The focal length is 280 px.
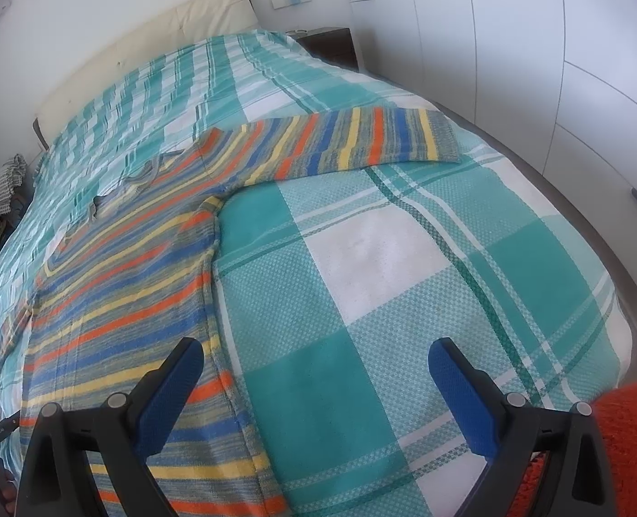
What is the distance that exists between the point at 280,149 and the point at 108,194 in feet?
1.182

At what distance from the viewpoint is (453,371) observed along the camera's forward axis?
0.086 m

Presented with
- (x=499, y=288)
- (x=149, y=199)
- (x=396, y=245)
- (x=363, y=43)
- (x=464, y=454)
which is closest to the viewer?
(x=464, y=454)

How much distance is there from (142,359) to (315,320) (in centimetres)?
14.3

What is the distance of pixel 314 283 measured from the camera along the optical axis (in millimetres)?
187

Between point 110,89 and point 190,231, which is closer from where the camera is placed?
point 190,231

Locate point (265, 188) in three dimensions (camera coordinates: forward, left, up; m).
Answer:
(0.266, 0.052, 0.069)

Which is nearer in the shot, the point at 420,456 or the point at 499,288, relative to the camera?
the point at 420,456

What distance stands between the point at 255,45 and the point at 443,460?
1.555 meters

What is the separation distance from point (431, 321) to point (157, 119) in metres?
0.972

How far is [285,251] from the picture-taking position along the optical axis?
20.9 cm

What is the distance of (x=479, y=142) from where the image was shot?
24.4 cm

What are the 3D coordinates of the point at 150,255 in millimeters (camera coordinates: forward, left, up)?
(256, 175, 4)

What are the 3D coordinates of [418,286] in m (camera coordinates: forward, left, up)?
(0.163, -0.061, -0.017)

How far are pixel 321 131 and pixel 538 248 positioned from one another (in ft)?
0.829

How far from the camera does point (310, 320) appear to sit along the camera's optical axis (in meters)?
0.173

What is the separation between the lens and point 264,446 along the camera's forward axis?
0.436ft

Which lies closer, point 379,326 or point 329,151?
point 379,326

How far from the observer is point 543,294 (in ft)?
0.452

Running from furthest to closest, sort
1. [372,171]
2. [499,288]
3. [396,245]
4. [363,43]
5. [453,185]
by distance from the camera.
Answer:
1. [363,43]
2. [372,171]
3. [453,185]
4. [396,245]
5. [499,288]

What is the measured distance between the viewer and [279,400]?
0.148 m

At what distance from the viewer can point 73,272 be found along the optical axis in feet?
0.964

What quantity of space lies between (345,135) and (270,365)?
0.241 meters
